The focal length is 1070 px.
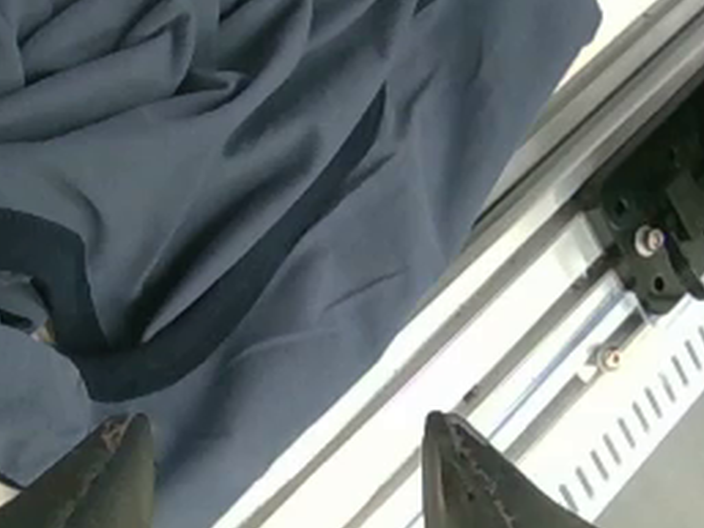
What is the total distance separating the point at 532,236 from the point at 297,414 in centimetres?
15.4

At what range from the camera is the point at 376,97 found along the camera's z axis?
34.5 centimetres

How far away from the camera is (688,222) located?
475 mm

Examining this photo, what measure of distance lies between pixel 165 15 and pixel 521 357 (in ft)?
0.734

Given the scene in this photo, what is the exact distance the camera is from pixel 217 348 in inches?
13.48

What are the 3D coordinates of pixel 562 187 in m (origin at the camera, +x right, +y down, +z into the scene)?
(0.087, -0.032, 0.456)

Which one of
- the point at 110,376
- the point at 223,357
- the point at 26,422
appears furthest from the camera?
the point at 223,357

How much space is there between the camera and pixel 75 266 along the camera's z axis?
11.53 inches

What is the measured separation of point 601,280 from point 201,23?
238 millimetres

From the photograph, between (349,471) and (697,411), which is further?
(697,411)

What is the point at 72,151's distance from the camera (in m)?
0.269

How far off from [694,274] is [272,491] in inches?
8.41

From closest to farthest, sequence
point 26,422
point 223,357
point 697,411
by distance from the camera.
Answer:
point 26,422 < point 223,357 < point 697,411

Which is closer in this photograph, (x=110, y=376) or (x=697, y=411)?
(x=110, y=376)

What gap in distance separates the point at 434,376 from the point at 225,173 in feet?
0.443

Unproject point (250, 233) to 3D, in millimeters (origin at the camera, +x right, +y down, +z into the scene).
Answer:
(-32, -9, 333)

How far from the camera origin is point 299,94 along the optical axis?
0.332 meters

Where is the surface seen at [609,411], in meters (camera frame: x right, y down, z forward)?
(0.110, 0.064, 0.468)

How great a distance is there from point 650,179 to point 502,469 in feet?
1.227

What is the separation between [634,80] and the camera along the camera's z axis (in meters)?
0.480

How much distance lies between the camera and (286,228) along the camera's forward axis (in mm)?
355

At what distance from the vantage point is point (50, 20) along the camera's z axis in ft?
0.916

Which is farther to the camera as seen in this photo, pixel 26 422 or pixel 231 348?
pixel 231 348
